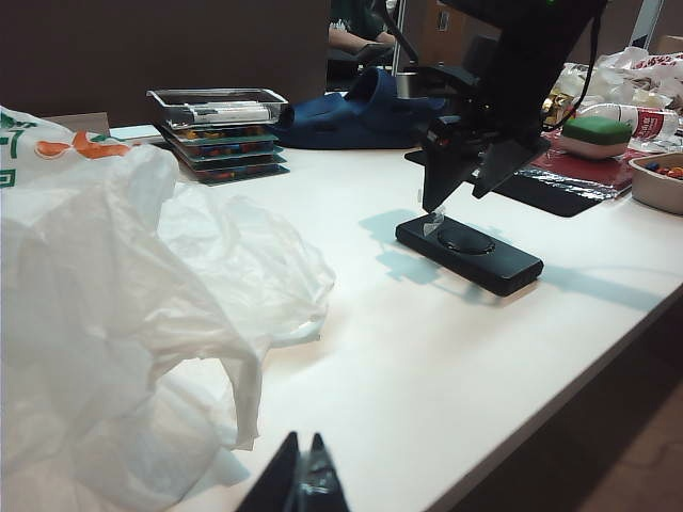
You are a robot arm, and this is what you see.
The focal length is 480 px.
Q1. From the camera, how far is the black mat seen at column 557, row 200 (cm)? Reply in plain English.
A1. The range from the camera to the black mat seen at column 557, row 200 is 66.4 cm.

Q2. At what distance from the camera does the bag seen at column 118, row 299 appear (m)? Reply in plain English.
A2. Seen from the camera, the bag seen at column 118, row 299 lies at a depth of 0.202 m.

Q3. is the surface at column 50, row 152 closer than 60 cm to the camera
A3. yes

